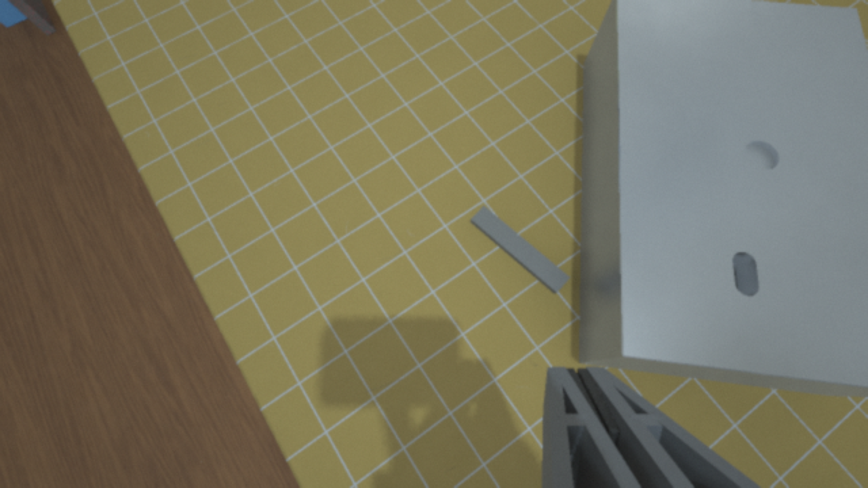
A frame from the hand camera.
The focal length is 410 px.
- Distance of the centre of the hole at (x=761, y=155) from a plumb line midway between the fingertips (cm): 16.2
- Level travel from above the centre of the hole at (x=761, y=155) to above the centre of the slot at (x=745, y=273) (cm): 6.3
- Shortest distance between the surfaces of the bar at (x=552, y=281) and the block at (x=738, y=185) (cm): 0.7
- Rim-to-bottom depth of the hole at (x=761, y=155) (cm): 0.3
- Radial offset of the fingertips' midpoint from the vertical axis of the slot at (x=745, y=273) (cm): 11.2
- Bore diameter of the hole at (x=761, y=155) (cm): 1.6
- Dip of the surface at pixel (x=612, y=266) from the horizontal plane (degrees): 90
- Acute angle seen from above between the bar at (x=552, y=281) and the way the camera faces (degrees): 43
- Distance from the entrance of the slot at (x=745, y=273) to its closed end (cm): 1.3
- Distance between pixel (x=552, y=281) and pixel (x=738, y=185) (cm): 9.9
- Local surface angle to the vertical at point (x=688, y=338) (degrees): 90
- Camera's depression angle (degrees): 71
